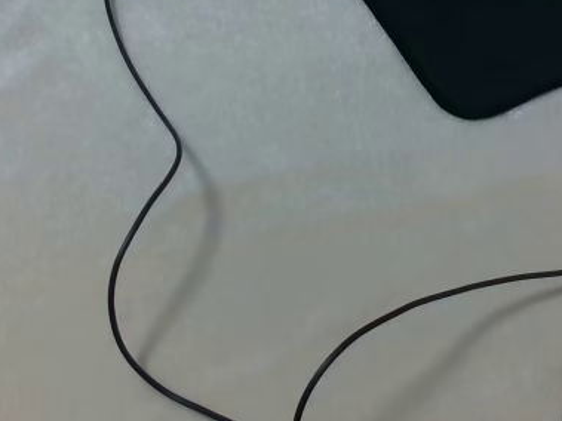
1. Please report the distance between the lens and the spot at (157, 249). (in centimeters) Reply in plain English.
From the viewpoint of this photo, the spot at (157, 249) is 38.6 centimeters away.
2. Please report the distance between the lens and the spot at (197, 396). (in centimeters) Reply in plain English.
From the viewpoint of this photo, the spot at (197, 396) is 35.1 centimeters away.
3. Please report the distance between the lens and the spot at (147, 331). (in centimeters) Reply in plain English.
From the viewpoint of this photo, the spot at (147, 331) is 36.7 centimeters away.
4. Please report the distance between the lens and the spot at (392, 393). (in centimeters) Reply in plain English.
From the viewpoint of this photo, the spot at (392, 393) is 34.8 centimeters away.
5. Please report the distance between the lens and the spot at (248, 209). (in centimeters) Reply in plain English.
From the viewpoint of this photo, the spot at (248, 209) is 39.5 centimeters away.
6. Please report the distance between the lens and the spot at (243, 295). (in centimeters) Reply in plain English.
From the viewpoint of this photo, the spot at (243, 295) is 37.3 centimeters away.
